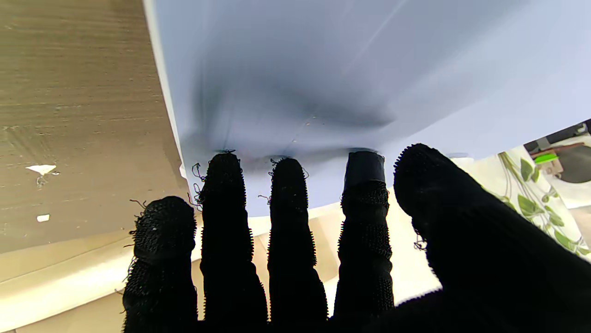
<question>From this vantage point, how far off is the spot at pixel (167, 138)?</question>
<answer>around 15.5 centimetres</answer>
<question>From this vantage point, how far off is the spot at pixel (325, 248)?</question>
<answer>around 49.8 centimetres</answer>
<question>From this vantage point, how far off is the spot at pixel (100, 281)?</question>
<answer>around 40.2 centimetres</answer>
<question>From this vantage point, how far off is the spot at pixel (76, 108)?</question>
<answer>around 10.9 centimetres</answer>
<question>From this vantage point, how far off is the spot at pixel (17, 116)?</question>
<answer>around 10.4 centimetres</answer>
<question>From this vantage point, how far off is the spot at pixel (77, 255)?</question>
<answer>around 40.0 centimetres</answer>
